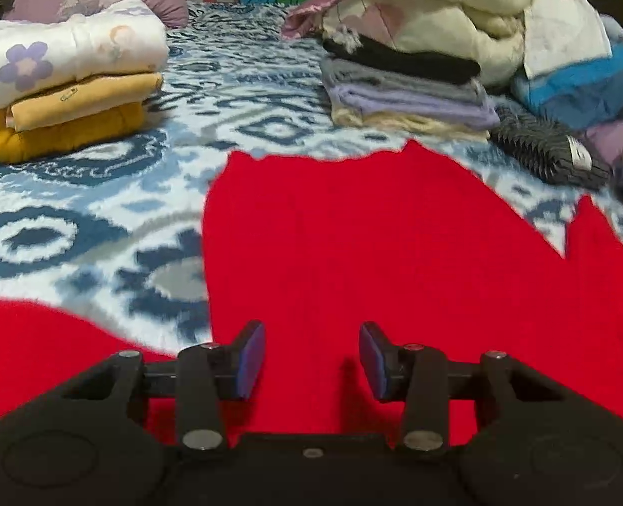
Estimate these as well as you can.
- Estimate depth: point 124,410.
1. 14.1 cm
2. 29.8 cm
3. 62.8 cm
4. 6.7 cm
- 4
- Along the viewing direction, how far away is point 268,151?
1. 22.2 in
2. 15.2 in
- 2
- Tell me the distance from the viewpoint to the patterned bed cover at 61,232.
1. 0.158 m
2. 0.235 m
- 2
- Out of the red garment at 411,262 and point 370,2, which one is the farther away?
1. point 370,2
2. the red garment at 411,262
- 1
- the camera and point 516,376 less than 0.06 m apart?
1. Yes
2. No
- 2
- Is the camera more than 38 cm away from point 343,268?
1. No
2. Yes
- 1
